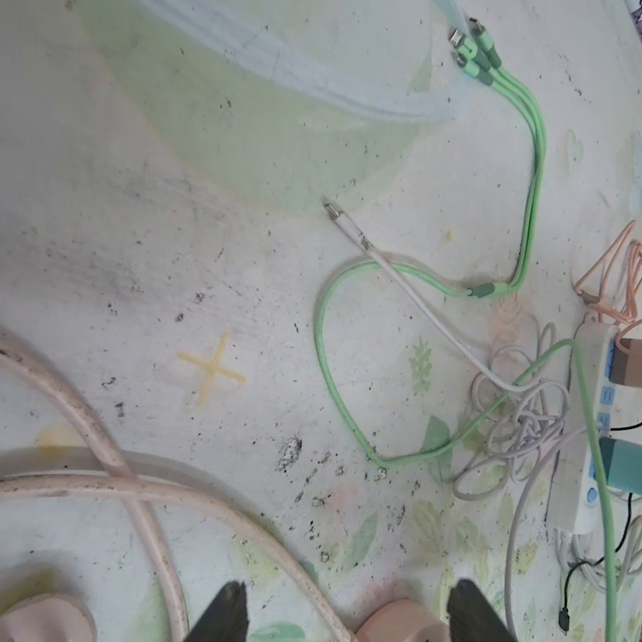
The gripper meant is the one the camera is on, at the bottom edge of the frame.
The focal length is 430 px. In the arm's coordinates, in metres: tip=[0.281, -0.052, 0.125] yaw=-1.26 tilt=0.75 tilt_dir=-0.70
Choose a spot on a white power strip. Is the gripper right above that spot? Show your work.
White power strip: pixel (572, 515)
Going straight down, the gripper lands at: (175, 468)
Error right in the image ≈ 0.353 m
Error up in the image ≈ -0.111 m
Image right, in the arm's axes = (cos(yaw), sin(yaw)) = (cos(-1.26), sin(-1.26)) = (0.306, -0.952)
Image up, in the arm's axes = (-sin(yaw), cos(yaw)) = (0.952, 0.306)
Move = error right * image right + error up * image up = 0.353 * (0.306, -0.952) + (-0.111) * (0.952, 0.306) = (0.002, -0.370) m
New position = tip + move = (0.281, -0.052) + (0.002, -0.370) = (0.283, -0.422) m
Distance to move = sqrt(0.002^2 + (-0.370)^2) = 0.370 m
Lined up (within 0.02 m)? 0.370 >= 0.02, so no
